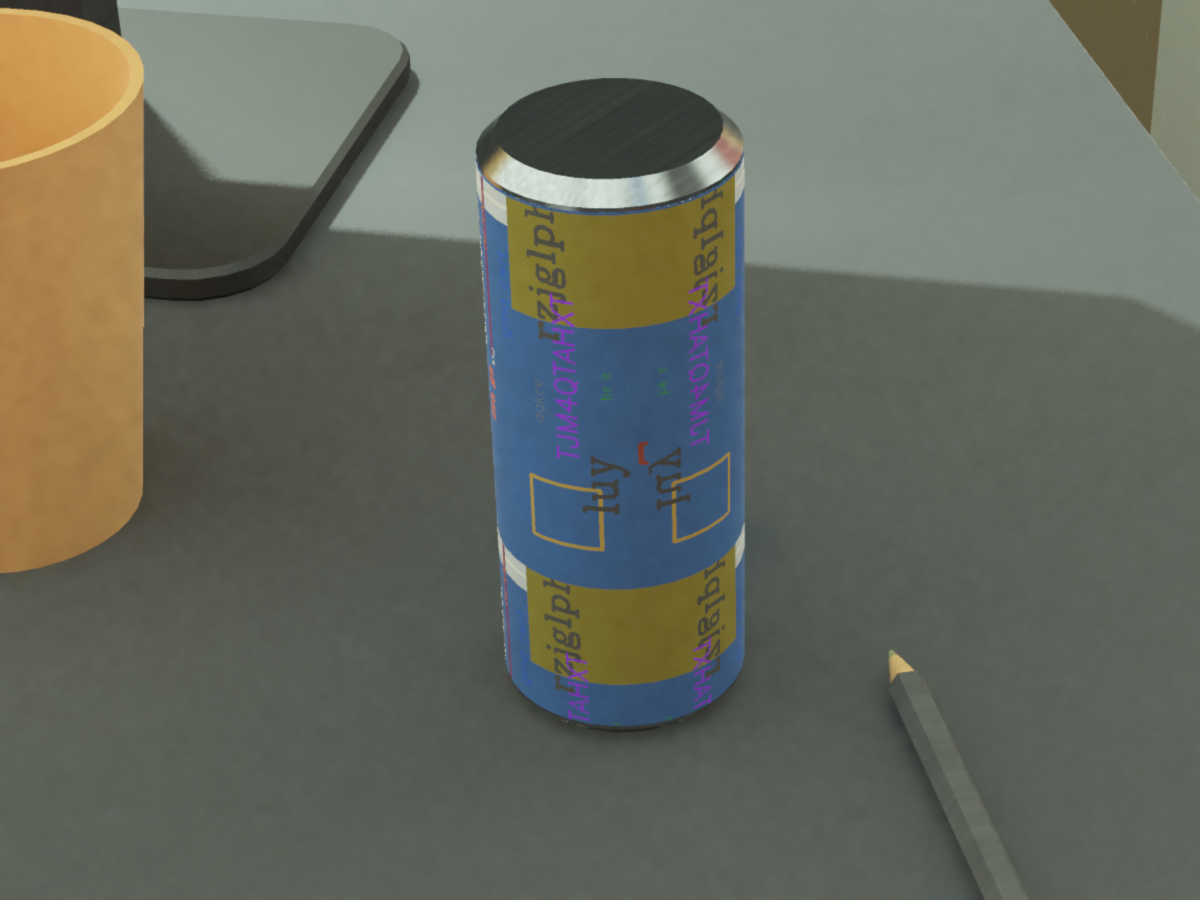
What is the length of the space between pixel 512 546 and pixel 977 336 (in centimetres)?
19.9

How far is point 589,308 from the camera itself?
52.5 centimetres

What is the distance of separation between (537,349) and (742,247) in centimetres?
4.6

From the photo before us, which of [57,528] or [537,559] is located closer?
[537,559]

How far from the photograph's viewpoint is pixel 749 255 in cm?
76.4

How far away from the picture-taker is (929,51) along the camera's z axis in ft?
2.868

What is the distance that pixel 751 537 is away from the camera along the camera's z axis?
0.647m

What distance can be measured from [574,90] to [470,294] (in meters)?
0.207

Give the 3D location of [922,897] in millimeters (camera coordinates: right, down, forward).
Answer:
(64, 89, 540)

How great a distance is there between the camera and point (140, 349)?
645 mm

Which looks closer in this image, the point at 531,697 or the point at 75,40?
the point at 531,697

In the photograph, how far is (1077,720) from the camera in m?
0.586

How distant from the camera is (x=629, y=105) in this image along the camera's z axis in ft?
1.773

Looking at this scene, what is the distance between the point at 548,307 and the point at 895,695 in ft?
0.408

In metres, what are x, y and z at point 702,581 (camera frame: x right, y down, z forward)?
(0.021, 0.028, 0.567)

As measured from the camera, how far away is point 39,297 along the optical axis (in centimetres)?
60.0

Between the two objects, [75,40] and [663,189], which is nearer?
[663,189]
